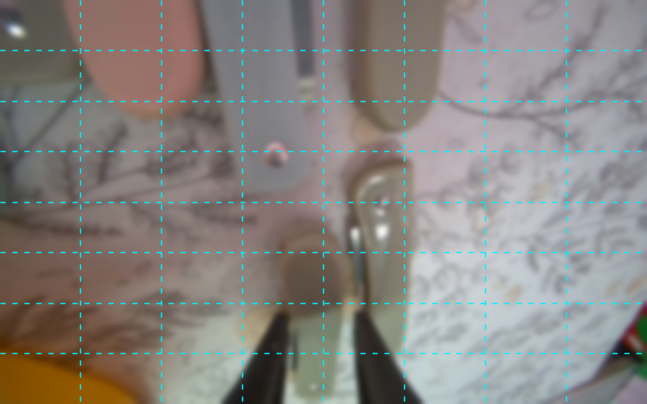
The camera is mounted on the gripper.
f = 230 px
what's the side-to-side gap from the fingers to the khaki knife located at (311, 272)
0.3 centimetres to the left
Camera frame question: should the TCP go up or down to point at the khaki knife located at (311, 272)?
Up
